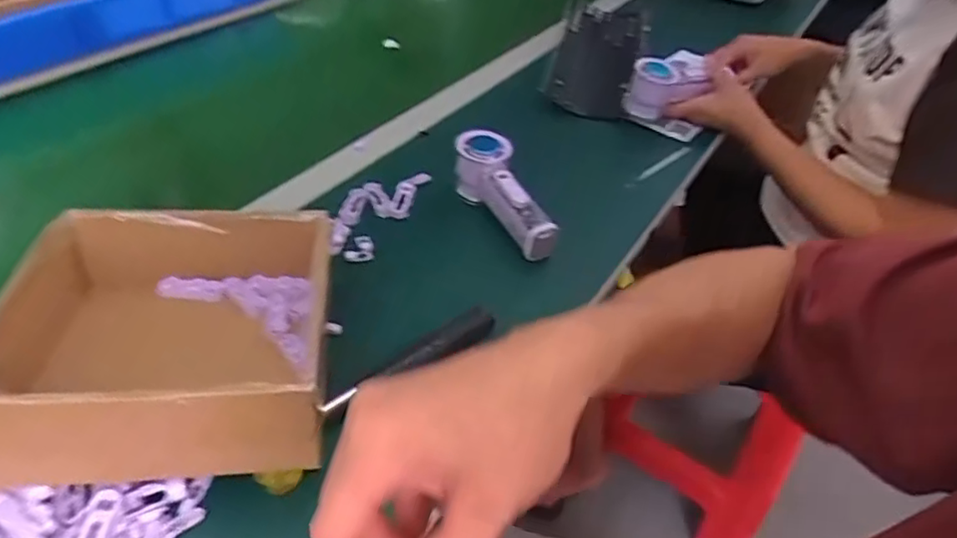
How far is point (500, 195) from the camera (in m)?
0.611
